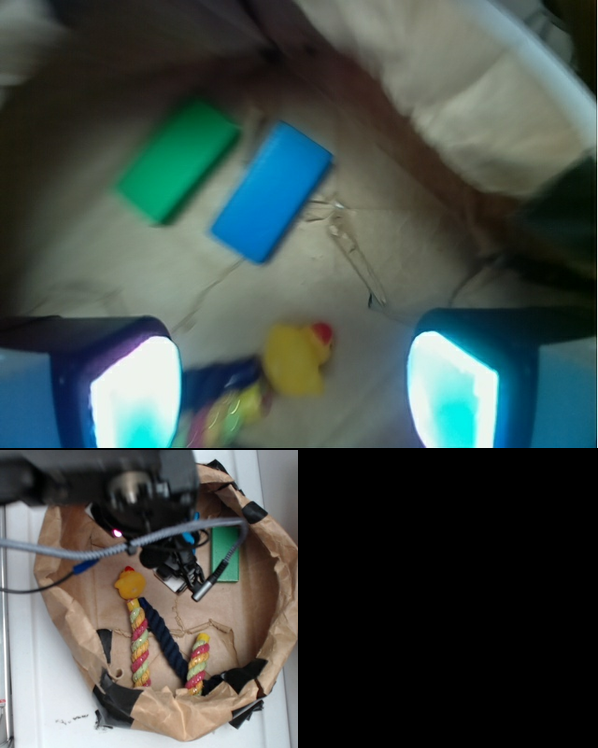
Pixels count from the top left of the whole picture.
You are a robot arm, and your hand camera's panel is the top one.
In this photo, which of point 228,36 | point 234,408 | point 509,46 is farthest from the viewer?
point 234,408

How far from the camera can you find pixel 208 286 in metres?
0.152

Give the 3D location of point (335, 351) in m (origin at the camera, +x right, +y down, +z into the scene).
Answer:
(0.025, 0.059, 0.147)

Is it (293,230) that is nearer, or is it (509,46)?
(509,46)

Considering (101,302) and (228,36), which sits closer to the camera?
(228,36)

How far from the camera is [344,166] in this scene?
0.507 ft

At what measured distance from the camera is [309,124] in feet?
0.506

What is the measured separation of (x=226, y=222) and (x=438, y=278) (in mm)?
105

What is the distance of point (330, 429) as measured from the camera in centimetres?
14.2

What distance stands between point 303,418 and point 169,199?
0.122 metres

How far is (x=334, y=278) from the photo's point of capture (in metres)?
0.151

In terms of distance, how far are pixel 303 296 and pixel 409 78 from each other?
0.367 feet

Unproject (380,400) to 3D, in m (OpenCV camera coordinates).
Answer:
(0.046, 0.082, 0.143)

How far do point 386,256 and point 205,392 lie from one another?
4.18 inches

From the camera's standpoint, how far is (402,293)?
148mm

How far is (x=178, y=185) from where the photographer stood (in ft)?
0.470

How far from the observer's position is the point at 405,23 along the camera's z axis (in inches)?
2.11

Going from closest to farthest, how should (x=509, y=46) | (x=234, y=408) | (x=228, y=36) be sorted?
1. (x=509, y=46)
2. (x=228, y=36)
3. (x=234, y=408)

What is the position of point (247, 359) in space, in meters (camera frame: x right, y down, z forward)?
(-0.017, 0.062, 0.144)

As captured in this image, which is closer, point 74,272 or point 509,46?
point 509,46

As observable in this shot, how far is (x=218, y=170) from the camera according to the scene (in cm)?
15.6

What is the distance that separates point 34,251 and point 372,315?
0.571ft

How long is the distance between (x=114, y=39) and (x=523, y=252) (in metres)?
0.173
